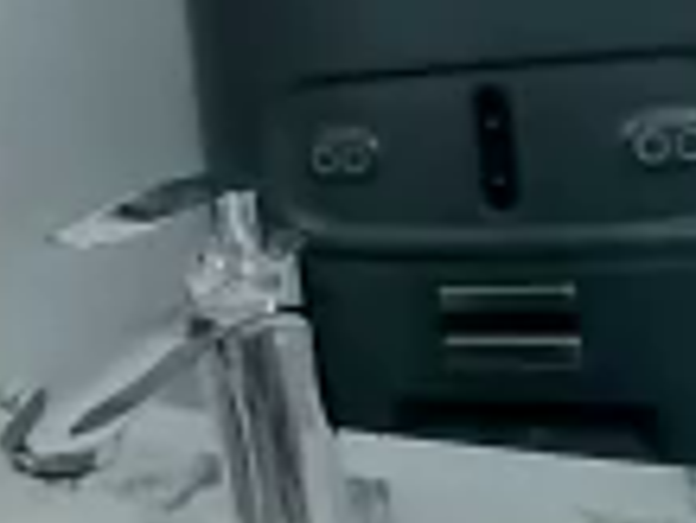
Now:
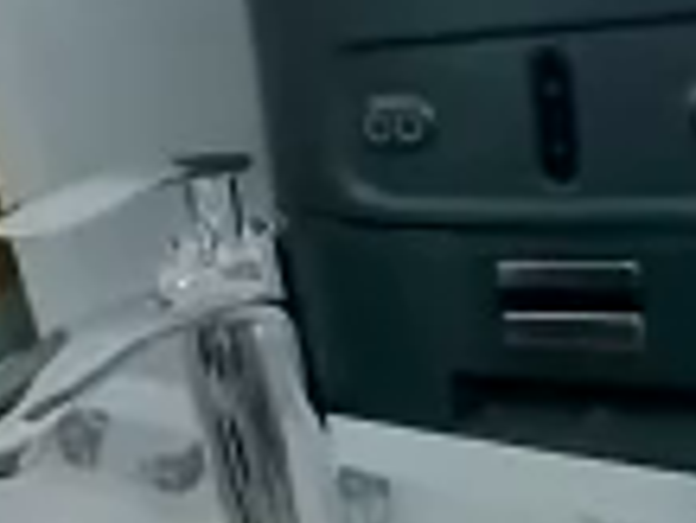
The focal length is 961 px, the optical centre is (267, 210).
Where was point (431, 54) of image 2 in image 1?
[378, 89]
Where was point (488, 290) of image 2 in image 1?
[431, 315]
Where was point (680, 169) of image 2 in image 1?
[614, 197]
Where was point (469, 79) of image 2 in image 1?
[414, 113]
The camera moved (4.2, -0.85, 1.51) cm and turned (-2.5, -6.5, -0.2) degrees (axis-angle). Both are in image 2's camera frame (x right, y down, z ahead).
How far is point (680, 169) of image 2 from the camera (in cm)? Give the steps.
In image 1: (614, 197)
Lens distortion: too large to triangulate
Depth by eye ≈ 57.3 cm
